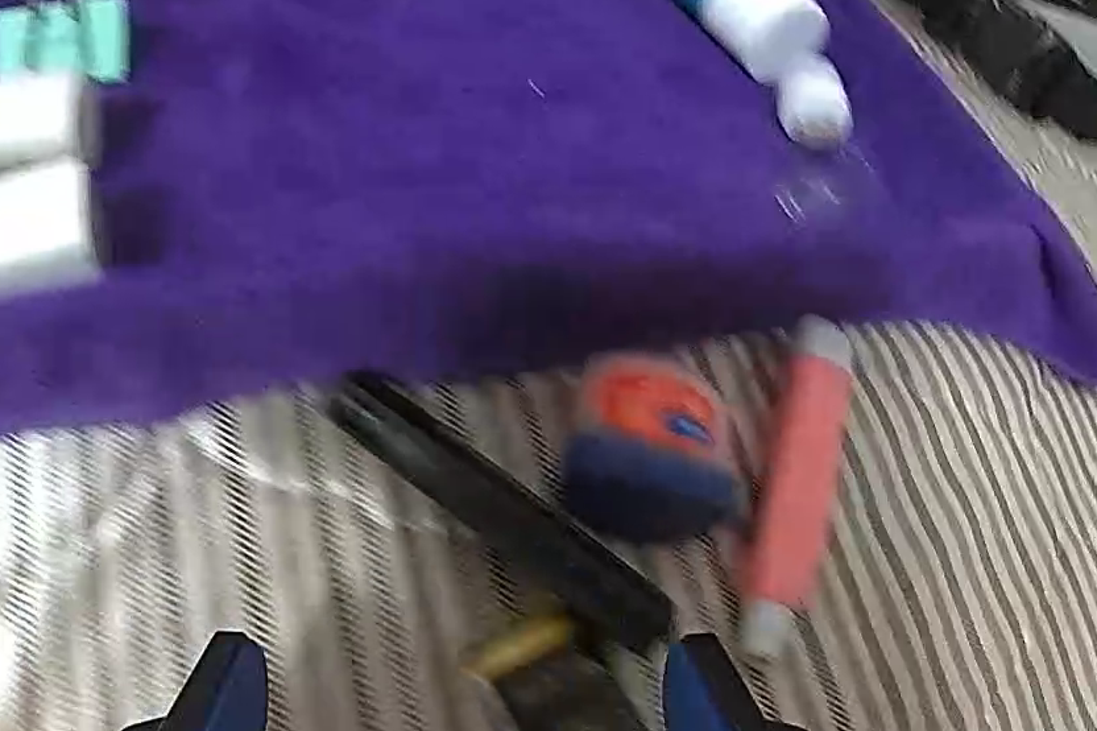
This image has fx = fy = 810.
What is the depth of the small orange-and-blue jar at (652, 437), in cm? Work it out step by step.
Real size ~ 3.8 cm
Endpoints: (652, 356), (652, 544)
Size in the image = 544 - 356 = 188 px
Depth = focal length * real size / size in the image = 810 * 3.8 / 188 = 16.4 cm
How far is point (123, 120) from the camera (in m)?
0.196
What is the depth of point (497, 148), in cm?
20.9
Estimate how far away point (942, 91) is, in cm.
21.6
